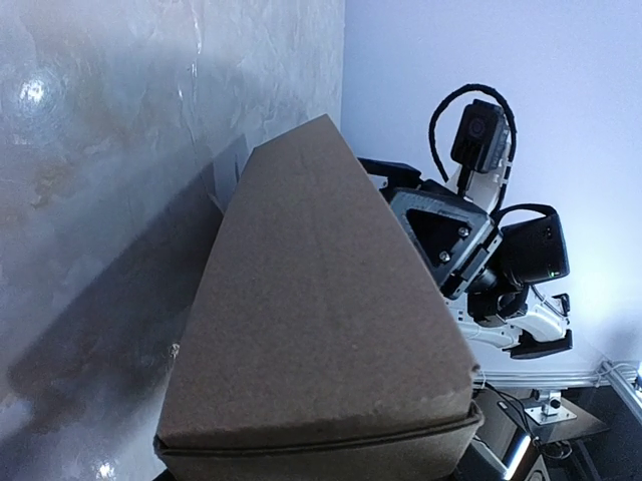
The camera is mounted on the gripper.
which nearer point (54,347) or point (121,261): point (54,347)
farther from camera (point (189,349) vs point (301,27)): point (301,27)
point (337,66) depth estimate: 20.9 in
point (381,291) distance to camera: 3.0 in
